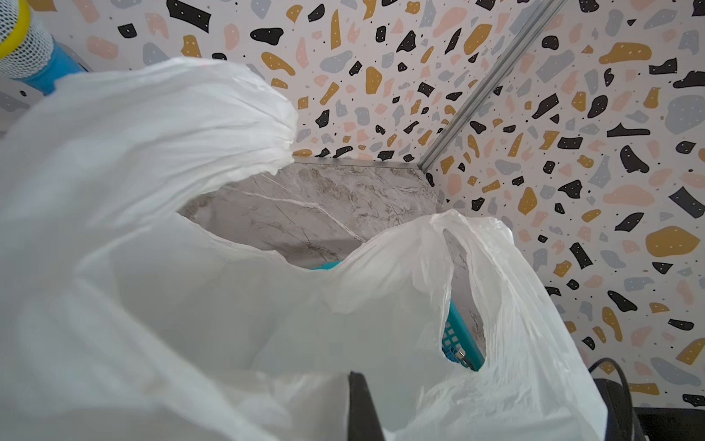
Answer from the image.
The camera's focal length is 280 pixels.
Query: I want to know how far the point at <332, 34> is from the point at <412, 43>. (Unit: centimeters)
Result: 17.9
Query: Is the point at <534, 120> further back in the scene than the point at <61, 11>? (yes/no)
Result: Yes
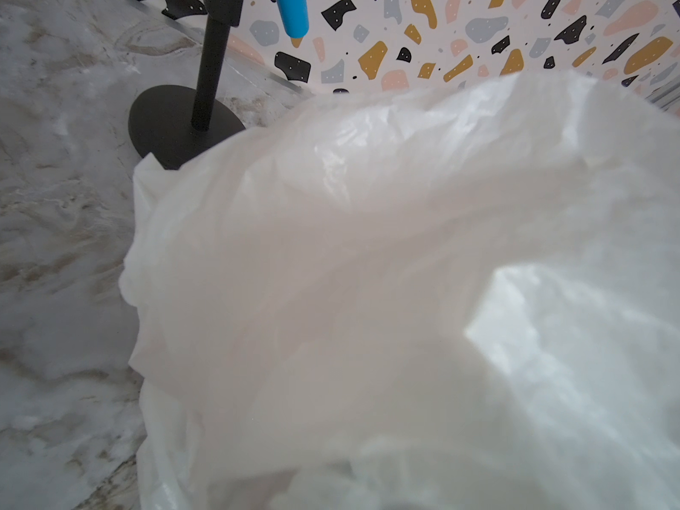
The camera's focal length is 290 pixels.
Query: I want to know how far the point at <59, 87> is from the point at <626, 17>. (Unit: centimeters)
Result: 75.2
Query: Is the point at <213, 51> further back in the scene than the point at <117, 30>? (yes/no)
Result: No
